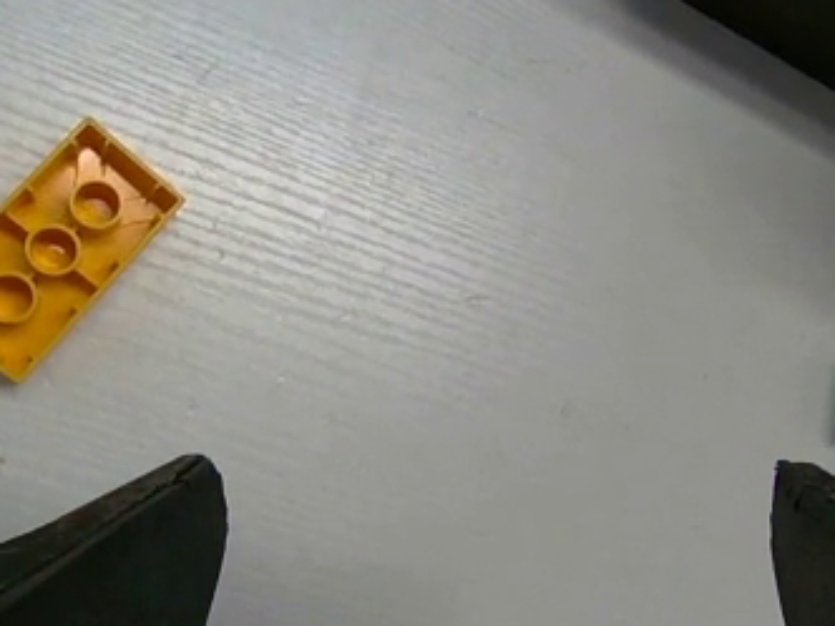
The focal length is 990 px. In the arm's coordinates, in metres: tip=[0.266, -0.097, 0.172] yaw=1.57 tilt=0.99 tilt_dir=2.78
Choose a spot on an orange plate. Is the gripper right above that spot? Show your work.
Orange plate: at (41, 260)
Spot straight below the gripper: (260, 436)
Offset right in the image ≈ -0.059 m
Offset up in the image ≈ 0.048 m
Image right, in the arm's axes = (cos(yaw), sin(yaw)) = (cos(1.57), sin(1.57)) = (0.001, 1.000)
Image up, in the arm's axes = (-sin(yaw), cos(yaw)) = (-1.000, 0.001)
Move = offset right × image right + offset up × image up = -0.059 × (0.001, 1.000) + 0.048 × (-1.000, 0.001) = (-0.048, -0.059) m
Goal = tip + move = (0.266, -0.097) + (-0.048, -0.059) = (0.218, -0.156) m
Length of the move = √((-0.048)² + (-0.059)²) = 0.076 m
Lined up (within 0.02 m)? 0.076 ≥ 0.02, so no
